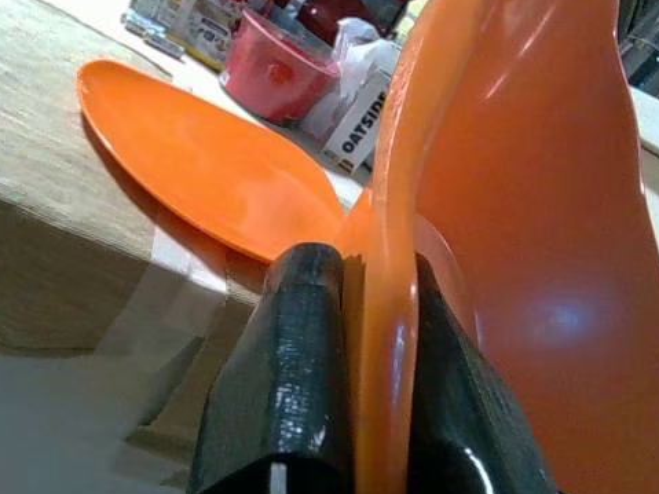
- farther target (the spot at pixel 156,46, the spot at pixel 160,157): The spot at pixel 156,46
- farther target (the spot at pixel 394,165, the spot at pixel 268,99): The spot at pixel 268,99
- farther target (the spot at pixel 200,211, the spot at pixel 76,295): The spot at pixel 200,211
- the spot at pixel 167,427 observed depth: 15 in
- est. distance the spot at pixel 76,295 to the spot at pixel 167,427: 5 in
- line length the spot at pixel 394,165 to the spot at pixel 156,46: 24 in
